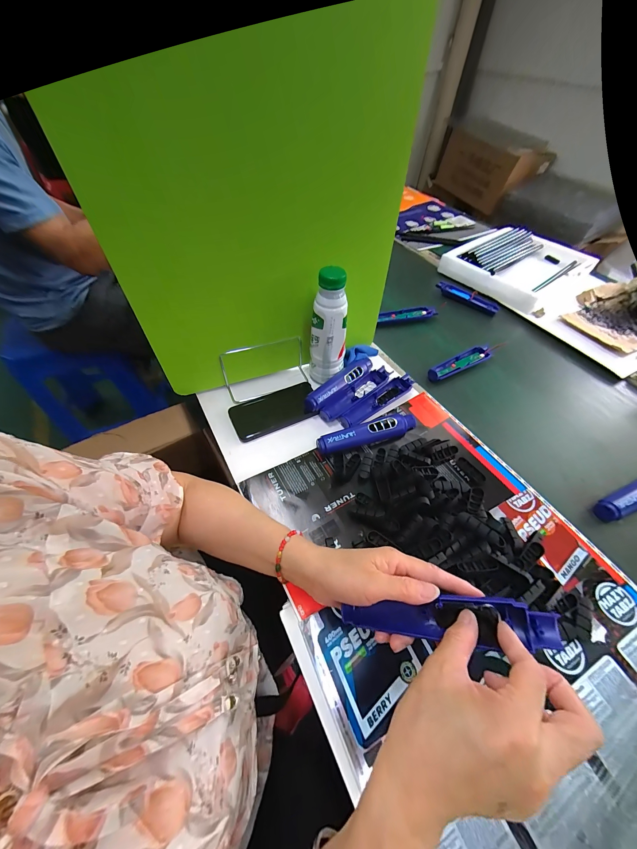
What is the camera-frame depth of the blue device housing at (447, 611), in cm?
25.2
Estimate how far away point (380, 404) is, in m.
0.507
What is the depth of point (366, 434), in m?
0.456
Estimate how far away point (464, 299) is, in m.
0.759
